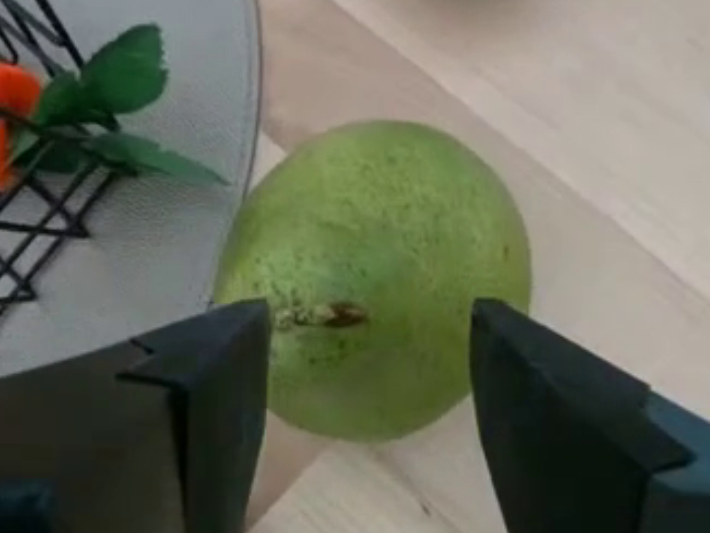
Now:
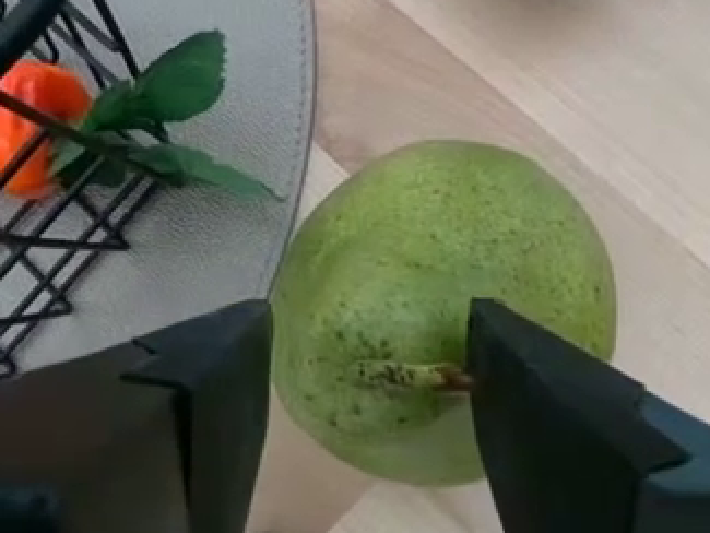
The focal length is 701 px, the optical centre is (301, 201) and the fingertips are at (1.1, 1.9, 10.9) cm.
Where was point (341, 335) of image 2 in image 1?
[258, 287]
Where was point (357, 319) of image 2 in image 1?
[271, 272]
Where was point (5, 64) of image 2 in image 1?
out of view
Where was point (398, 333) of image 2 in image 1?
[306, 281]
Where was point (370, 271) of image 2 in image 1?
[288, 232]
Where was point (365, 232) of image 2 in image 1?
[290, 201]
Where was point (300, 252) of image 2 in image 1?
[233, 222]
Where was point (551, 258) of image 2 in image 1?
[462, 221]
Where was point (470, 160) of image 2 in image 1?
[391, 135]
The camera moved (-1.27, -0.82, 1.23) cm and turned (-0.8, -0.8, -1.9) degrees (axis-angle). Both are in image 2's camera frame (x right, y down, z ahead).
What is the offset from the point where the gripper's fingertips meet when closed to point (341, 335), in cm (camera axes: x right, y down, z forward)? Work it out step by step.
In image 1: (258, 287)
Lens distortion: small
Corrected for the turn = (258, 287) rotated by (0.8, 0.8, 1.9) degrees = (265, 276)
Parallax in x = 265 - 341 = -76 px
Pixels from centre = 265 - 301 = -36 px
Depth = (focal length × move right - pixels from centre × move ahead) / parallax = (701 × (-1.27) - (-36) × 1.23) / (-76) = (-890.27 - (-44.28)) / (-76) = -845.99 / (-76) = 11.1 cm
Right of the camera = (x - centre x) × depth / focal length = (341 - 301) × 11.1 / 701 = 0.6 cm
Down from the camera = (y - centre y) × depth / focal length = (335 - 201) × 11.1 / 701 = 2.1 cm
From the fingertips = (right, down, depth) - fingertips = (0.6, 2.1, 11.1) - (1.1, 1.9, 10.9) = (-0.5, 0.2, 0.2) cm
Between the fingers? yes
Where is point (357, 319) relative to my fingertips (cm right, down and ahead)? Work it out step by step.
In image 1: (271, 272)
Lens distortion: small
Corrected for the turn = (271, 272) rotated by (0.8, 0.8, 1.9) degrees = (279, 261)
Parallax in x = 279 - 357 = -78 px
Pixels from centre = 279 - 301 = -22 px
Depth = (focal length × move right - pixels from centre × move ahead) / parallax = (701 × (-1.27) - (-22) × 1.23) / (-78) = (-890.27 - (-27.06)) / (-78) = -863.21 / (-78) = 11.1 cm
Right of the camera = (x - centre x) × depth / focal length = (357 - 301) × 11.1 / 701 = 0.9 cm
Down from the camera = (y - centre y) × depth / focal length = (319 - 201) × 11.1 / 701 = 1.9 cm
From the fingertips = (right, down, depth) - fingertips = (0.9, 1.9, 11.1) - (1.1, 1.9, 10.9) = (-0.2, 0.0, 0.2) cm
Between the fingers? yes
